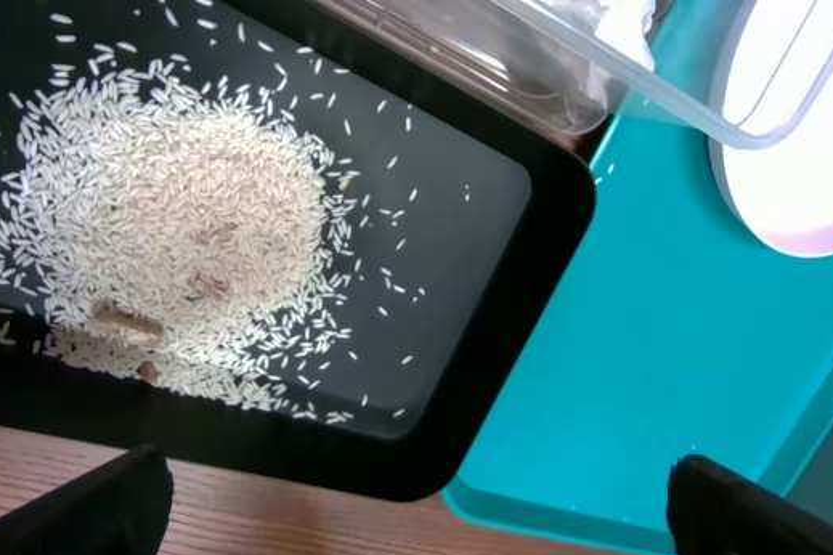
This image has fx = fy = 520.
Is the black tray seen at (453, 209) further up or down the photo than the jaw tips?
up
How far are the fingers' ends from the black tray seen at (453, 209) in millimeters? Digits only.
181
